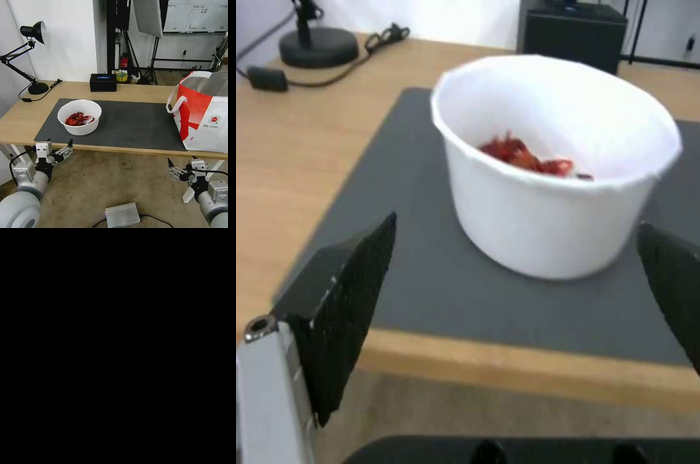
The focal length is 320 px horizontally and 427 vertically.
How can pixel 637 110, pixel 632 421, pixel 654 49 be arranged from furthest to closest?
pixel 654 49
pixel 632 421
pixel 637 110

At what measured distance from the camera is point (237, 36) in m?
0.72

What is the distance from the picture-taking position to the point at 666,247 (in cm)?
9.7

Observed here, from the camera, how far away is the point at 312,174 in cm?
38.0

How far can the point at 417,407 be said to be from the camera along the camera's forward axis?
1034 mm

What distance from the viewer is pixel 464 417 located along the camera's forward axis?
40.01 inches

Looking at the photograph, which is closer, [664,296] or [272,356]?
[272,356]

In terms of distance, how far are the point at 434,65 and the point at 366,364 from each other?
1.751 ft

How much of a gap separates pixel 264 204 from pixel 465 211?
220 millimetres

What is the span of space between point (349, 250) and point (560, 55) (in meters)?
0.63

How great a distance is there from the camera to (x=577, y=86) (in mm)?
374

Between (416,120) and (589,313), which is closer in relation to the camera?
(589,313)

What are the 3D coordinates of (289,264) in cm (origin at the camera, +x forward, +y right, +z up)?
(29.0, -15.8, -2.2)

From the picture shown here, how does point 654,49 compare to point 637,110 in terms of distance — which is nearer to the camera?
point 637,110

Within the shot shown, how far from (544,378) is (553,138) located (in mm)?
242

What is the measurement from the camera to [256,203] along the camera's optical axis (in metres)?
0.34

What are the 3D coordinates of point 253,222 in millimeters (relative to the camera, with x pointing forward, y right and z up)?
(324, -212, 7)

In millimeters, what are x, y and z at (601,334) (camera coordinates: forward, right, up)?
(247, 109, -63)

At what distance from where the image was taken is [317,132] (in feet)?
1.47

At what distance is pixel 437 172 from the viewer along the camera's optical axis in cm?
39.3

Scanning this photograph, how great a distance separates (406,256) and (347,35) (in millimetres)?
531

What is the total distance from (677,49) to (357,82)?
3.59m

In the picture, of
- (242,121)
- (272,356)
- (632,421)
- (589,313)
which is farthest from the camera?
(632,421)
